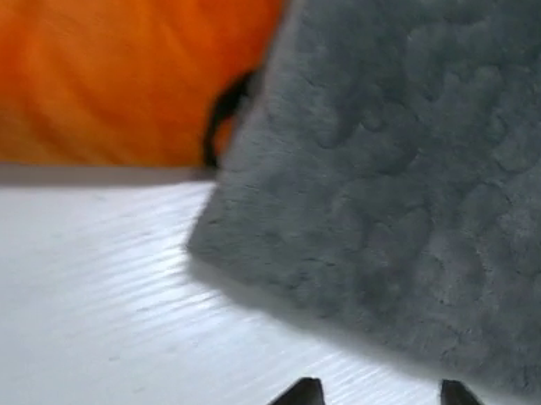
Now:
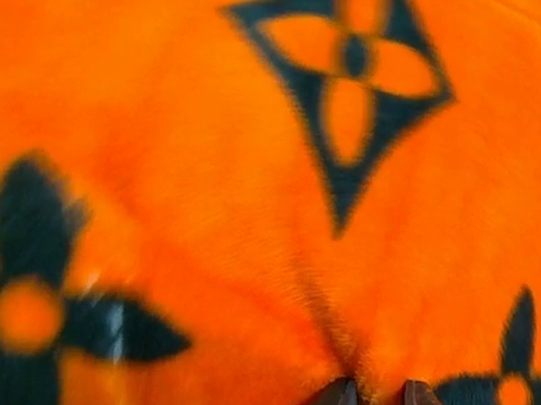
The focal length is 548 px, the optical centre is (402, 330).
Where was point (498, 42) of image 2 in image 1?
out of view
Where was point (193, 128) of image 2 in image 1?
out of view
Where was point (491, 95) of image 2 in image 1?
out of view
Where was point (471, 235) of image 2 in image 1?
out of view
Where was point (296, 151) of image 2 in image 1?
out of view
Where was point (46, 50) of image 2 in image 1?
out of view
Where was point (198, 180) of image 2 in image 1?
out of view
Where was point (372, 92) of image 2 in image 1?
out of view
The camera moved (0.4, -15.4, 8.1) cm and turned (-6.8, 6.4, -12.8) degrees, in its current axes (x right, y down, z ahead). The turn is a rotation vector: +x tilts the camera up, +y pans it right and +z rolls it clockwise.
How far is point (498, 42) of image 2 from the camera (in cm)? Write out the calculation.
In image 1: out of view, so can't triangulate
Depth ≈ 14.5 cm
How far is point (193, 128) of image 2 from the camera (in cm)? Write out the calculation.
In image 1: out of view, so can't triangulate
Depth ≈ 11.0 cm
